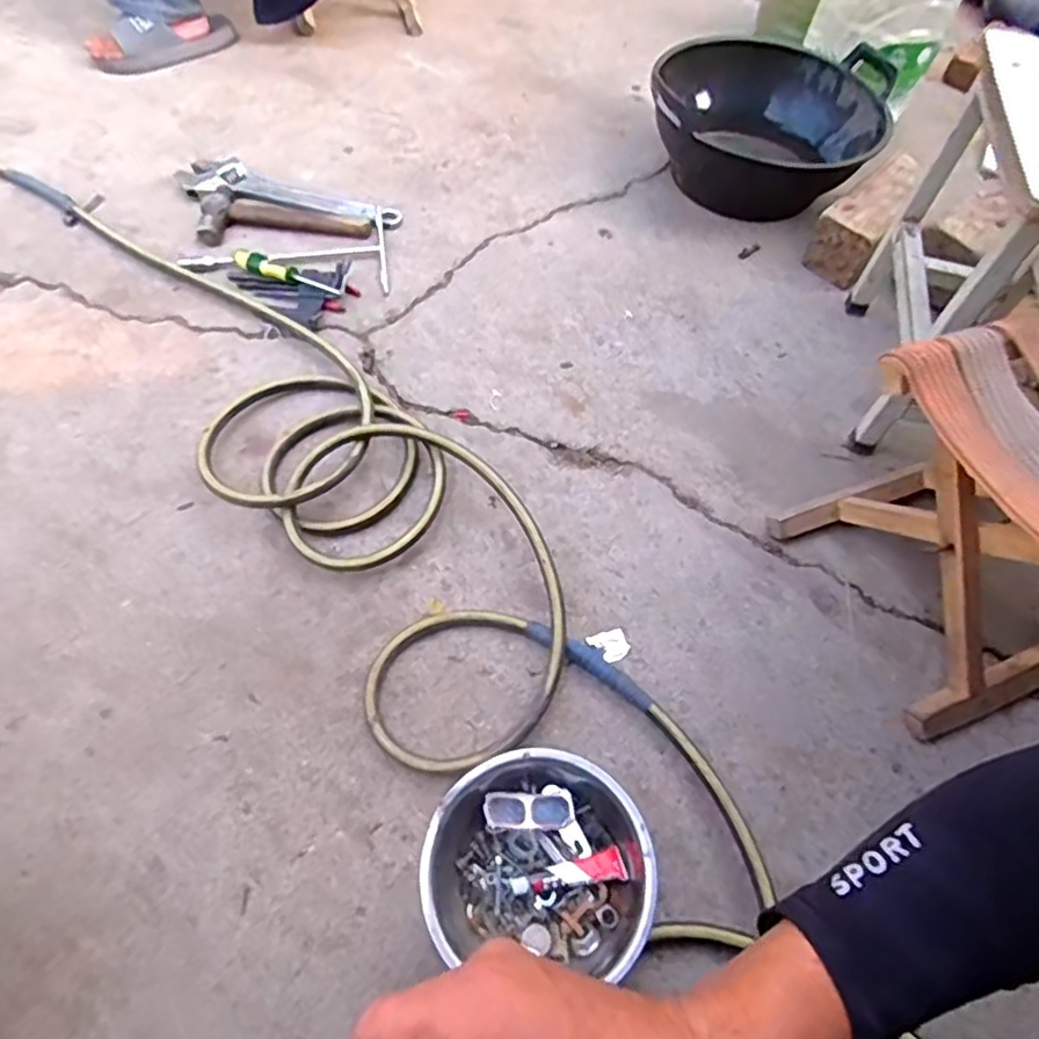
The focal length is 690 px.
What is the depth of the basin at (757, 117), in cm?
112.0
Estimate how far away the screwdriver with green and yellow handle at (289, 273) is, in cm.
96.9
